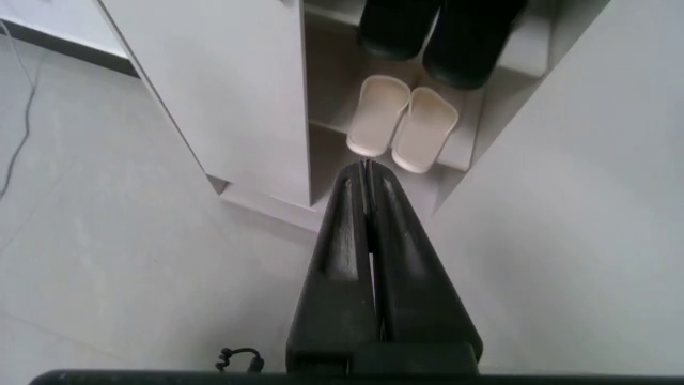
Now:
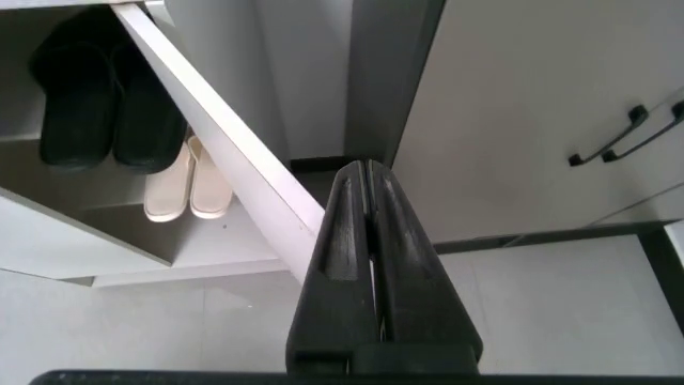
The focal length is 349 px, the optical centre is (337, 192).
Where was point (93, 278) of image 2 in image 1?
[226, 185]
